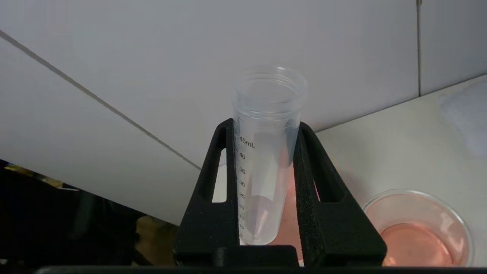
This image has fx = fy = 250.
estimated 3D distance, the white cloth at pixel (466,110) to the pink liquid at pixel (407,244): 194 mm
